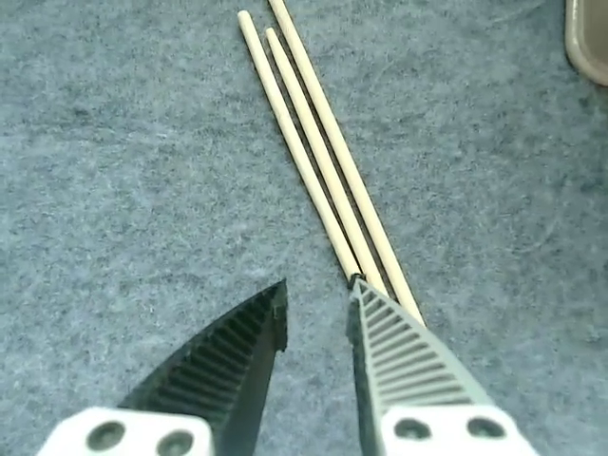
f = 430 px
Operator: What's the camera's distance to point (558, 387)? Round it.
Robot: 16 cm from the camera.
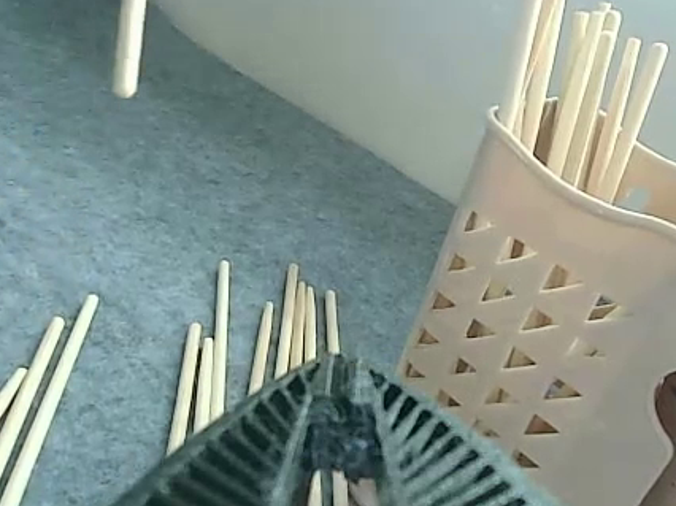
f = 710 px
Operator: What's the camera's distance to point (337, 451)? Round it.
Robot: 11 cm from the camera.
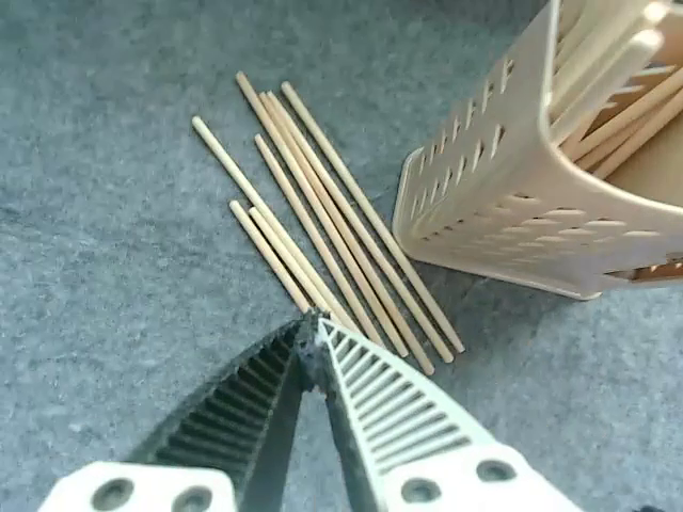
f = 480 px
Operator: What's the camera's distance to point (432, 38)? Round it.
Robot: 32 cm from the camera.
